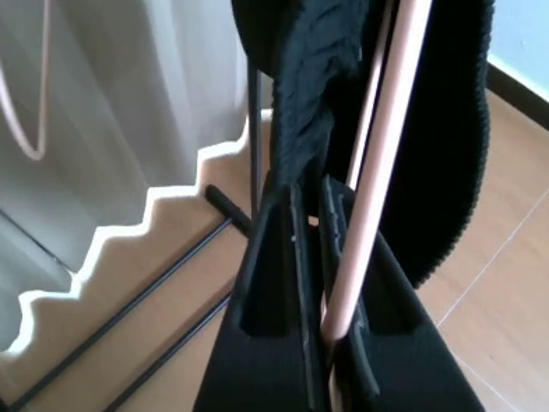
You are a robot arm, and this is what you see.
Depth check: is the spot at (84, 84) in front of the spot at (31, 374) from the camera's point of view? True or false? true
Depth check: is the spot at (217, 64) in front of the spot at (218, 229) from the camera's point of view? True or false? true
Depth check: is the spot at (169, 229) in front of the spot at (70, 402) from the camera's point of view? True or false? false
If I'm looking through this camera, how far away is the spot at (165, 327)? 113.5 centimetres
Length of the straight line joining the spot at (217, 64) and the spot at (84, 84)? 33.0 centimetres
What's the as-the-crow-flies distance from the spot at (70, 402) to the spot at (165, 327)? 27.1 centimetres
Determine the distance from the spot at (31, 374) to the spot at (218, 229). 57.5 centimetres
